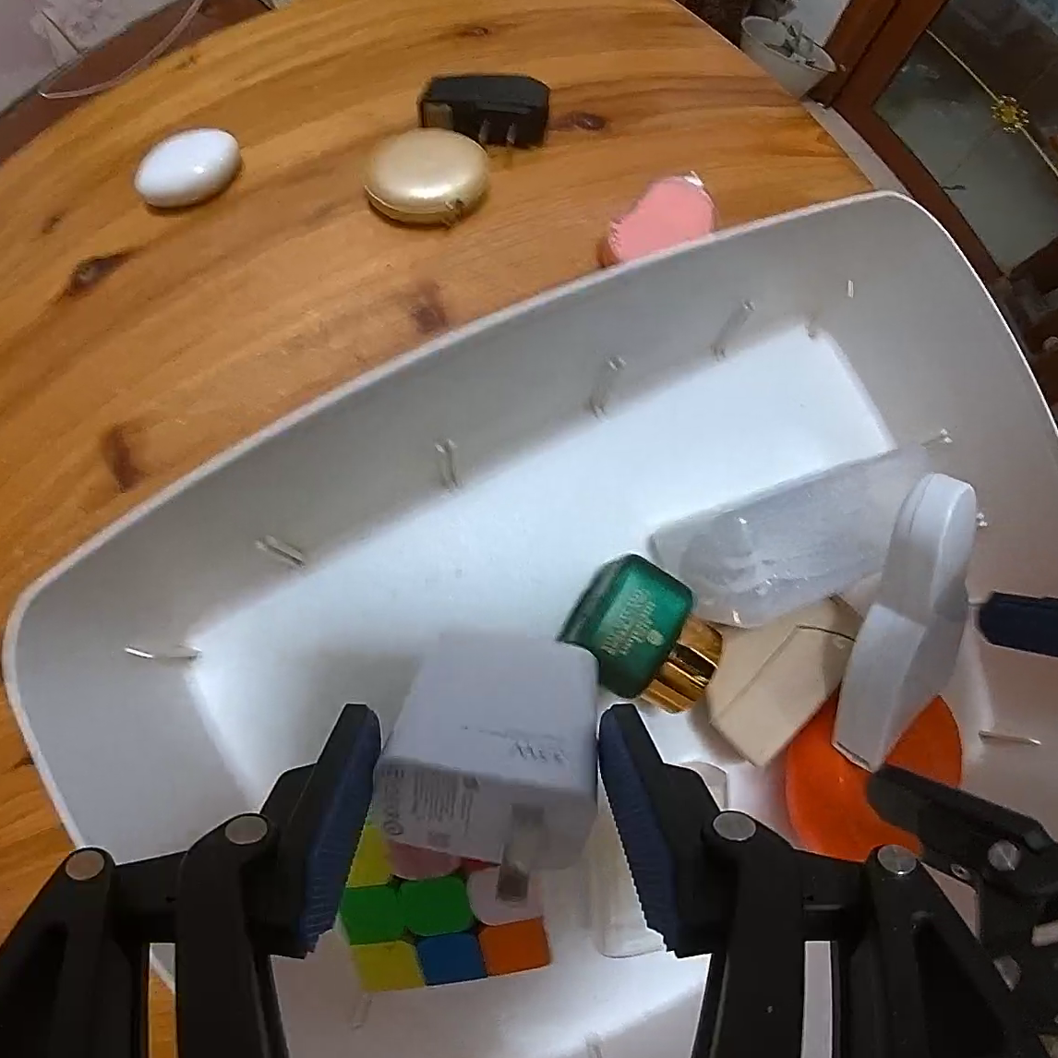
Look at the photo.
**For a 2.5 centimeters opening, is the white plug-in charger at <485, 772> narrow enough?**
No

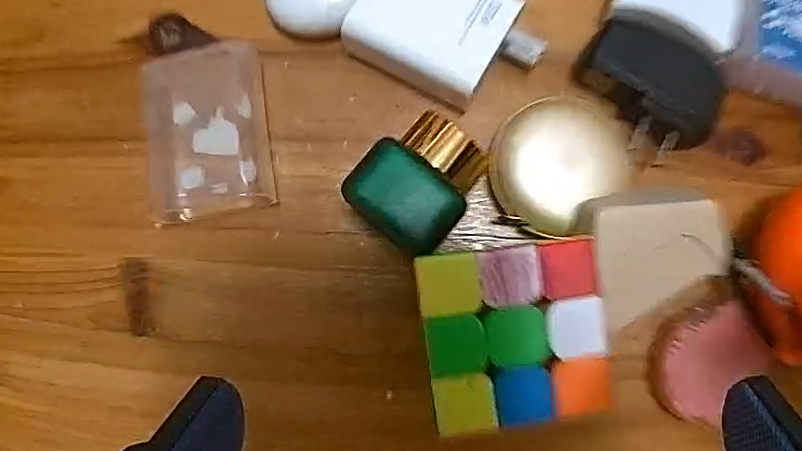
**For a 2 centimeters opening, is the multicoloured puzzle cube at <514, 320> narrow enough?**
No

